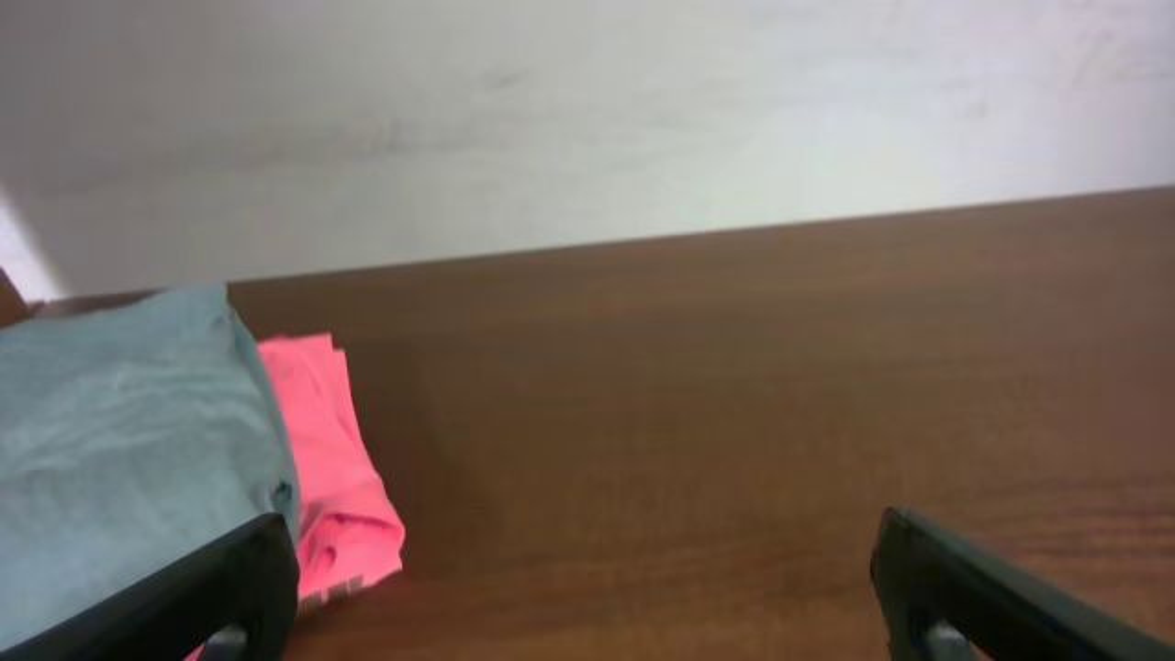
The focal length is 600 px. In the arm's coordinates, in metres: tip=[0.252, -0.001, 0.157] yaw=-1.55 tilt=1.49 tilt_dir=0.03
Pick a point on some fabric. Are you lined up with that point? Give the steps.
Fabric: pixel (353, 529)
Where the gripper would land, going straight down: below the image
Error right in the image ≈ -0.119 m
Error up in the image ≈ 0.123 m
Image right, in the arm's axes = (cos(yaw), sin(yaw)) = (cos(-1.55), sin(-1.55)) = (0.021, -1.000)
Image up, in the arm's axes = (-sin(yaw), cos(yaw)) = (1.000, 0.021)
Move = error right × image right + error up × image up = -0.119 × (0.021, -1.000) + 0.123 × (1.000, 0.021) = (0.121, 0.122) m
Goal = tip + move = (0.252, -0.001) + (0.121, 0.122) = (0.373, 0.121) m
Length of the move = √(0.121² + 0.122²) = 0.172 m
Lined up (within 0.02 m)? 0.172 ≥ 0.02, so no
